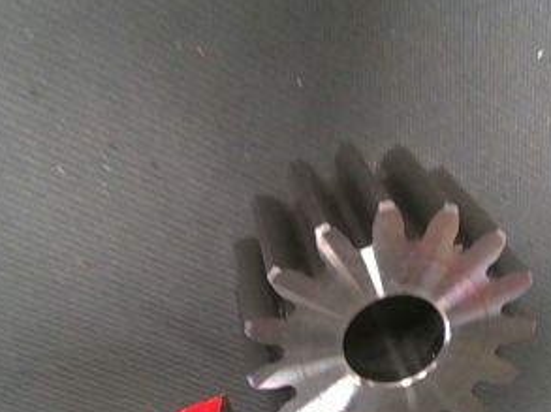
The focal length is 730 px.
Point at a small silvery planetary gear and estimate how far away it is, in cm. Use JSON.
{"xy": [380, 288], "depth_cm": 9.7}
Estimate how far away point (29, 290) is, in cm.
11.5
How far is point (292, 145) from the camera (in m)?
0.112
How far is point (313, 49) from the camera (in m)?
0.107
